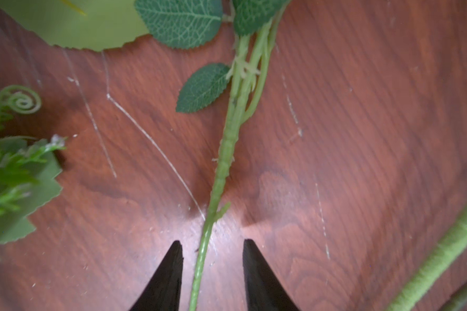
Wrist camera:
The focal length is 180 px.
How far are the tips of the gripper jaws from the green stem near (225,159)? ~0.046 m
